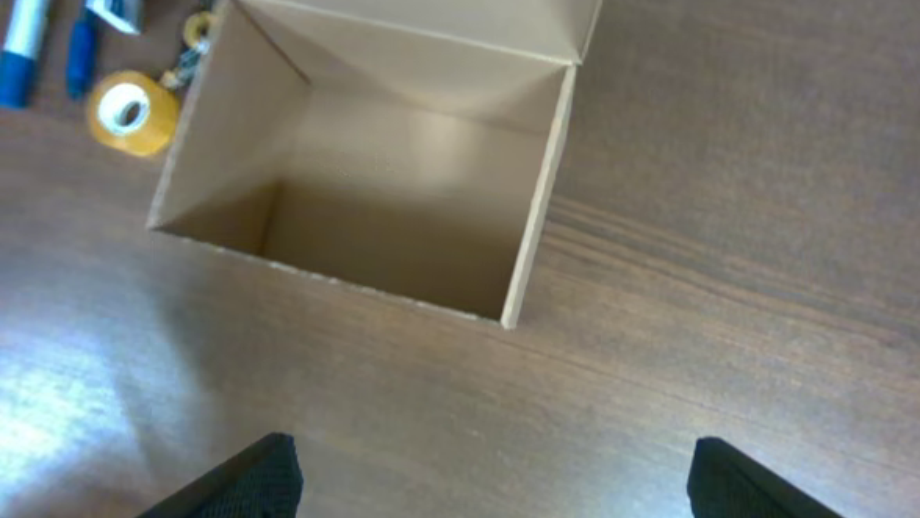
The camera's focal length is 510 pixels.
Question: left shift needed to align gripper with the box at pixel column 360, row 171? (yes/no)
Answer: yes

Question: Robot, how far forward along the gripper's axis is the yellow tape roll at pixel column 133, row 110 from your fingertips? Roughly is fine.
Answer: 31 centimeters

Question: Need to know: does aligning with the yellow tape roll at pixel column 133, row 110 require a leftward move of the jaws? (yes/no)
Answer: yes

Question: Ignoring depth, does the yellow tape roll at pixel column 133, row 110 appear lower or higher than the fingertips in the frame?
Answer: higher

